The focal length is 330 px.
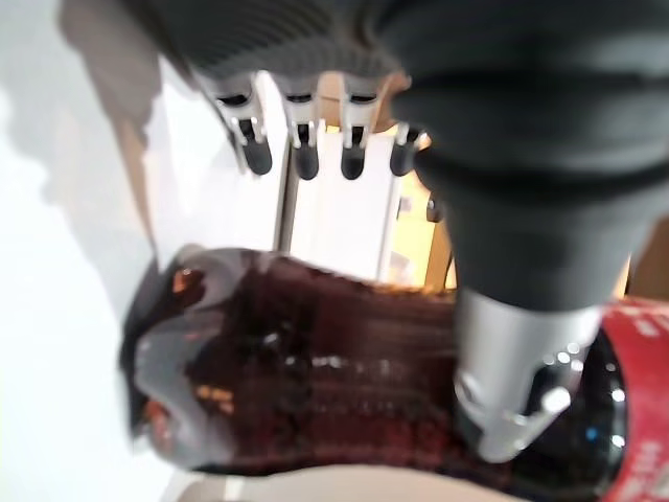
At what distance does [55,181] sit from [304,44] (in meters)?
0.057

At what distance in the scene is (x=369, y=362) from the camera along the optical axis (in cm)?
9.5

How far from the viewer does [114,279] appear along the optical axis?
8.5 cm

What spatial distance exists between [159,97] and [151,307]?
0.205ft

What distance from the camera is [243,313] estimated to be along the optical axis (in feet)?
0.325

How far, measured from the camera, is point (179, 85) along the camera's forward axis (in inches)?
3.98

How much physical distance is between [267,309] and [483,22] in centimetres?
8.4

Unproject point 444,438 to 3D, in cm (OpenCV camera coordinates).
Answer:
(2.9, 4.8, 9.4)

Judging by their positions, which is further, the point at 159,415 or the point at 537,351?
the point at 159,415

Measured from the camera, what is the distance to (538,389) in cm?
7.3

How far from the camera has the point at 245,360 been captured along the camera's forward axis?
93mm

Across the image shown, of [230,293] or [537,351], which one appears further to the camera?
[230,293]

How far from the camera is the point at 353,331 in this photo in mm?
98

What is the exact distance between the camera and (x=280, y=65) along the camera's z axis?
0.266ft

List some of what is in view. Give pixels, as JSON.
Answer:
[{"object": "red-label bottle", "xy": [345, 386]}]

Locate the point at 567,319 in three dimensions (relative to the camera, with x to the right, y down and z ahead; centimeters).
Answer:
(4.4, 1.0, 6.5)

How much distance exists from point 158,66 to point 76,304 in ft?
0.217

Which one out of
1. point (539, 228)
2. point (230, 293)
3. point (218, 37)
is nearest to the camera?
point (539, 228)
